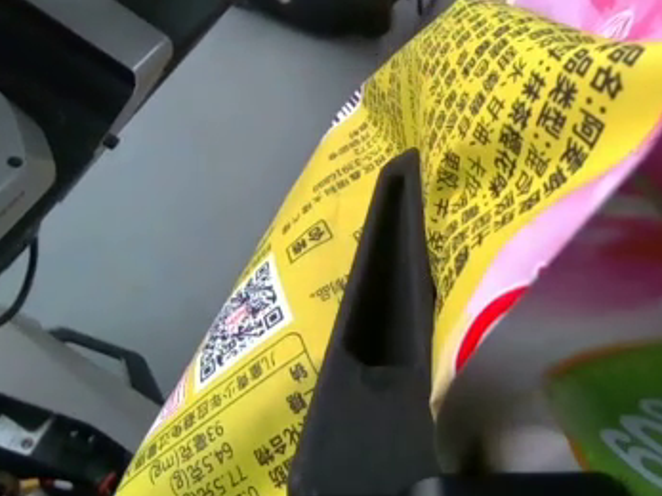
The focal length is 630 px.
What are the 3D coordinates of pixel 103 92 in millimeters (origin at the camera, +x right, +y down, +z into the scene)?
(-147, -102, 412)

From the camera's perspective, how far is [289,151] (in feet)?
5.491

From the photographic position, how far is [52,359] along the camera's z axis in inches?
37.58

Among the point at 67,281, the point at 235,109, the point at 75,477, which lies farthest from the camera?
the point at 235,109

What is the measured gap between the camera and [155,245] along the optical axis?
135.9 cm

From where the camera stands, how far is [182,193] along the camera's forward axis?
4.811 feet

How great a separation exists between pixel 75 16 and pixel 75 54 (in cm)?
2.8

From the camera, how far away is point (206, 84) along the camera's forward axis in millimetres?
1741

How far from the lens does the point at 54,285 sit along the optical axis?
1230mm

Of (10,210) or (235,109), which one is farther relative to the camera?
(235,109)

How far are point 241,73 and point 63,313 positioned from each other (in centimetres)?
91.8

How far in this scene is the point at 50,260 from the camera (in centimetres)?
126.1

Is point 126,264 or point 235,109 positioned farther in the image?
point 235,109

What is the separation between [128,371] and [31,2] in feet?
2.330

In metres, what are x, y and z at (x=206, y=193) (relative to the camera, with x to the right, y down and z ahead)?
(-0.289, -0.130, 1.492)

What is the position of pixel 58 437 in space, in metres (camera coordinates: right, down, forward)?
(-0.376, 0.262, 0.912)

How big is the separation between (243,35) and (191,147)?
58.1 centimetres

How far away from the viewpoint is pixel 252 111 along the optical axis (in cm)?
173.5

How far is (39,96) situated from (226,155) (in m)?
1.199

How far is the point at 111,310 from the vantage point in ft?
4.059

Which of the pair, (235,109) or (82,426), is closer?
(82,426)

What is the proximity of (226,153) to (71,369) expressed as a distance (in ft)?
2.525

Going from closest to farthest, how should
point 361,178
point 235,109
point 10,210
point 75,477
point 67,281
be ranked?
point 361,178
point 10,210
point 75,477
point 67,281
point 235,109
